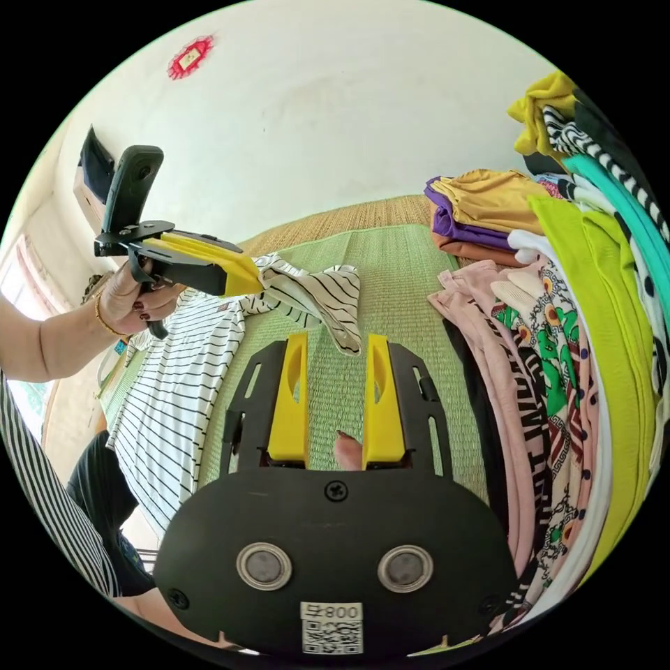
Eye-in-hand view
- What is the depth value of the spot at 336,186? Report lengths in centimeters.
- ~69.4 cm
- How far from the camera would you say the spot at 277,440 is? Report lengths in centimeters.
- ~6.2 cm
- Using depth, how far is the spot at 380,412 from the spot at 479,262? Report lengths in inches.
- ~14.4 in
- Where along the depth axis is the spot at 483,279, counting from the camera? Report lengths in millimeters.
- ~262 mm
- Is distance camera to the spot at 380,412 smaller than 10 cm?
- yes
